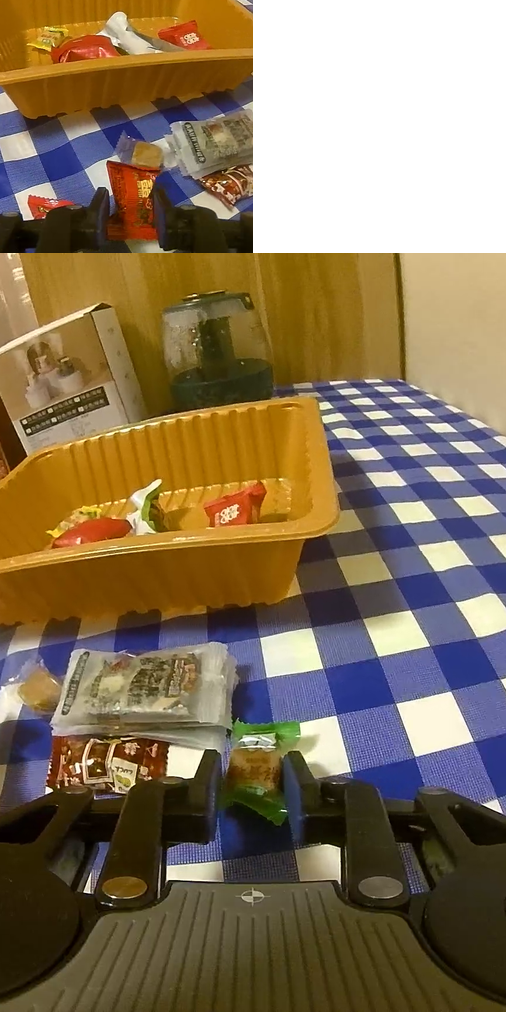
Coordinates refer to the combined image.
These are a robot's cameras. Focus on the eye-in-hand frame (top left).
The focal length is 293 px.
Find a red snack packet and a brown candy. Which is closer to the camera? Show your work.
Red snack packet: at (135, 189), depth: about 15.8 cm
Brown candy: at (146, 154), depth: about 21.1 cm
Depths: 15.8 < 21.1
Closer: red snack packet
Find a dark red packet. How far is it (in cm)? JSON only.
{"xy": [234, 185], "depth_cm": 19.3}
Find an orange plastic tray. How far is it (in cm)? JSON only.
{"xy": [101, 87], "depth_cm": 22.5}
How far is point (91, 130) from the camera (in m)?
0.24
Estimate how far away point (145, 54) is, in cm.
20.3
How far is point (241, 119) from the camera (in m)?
0.23
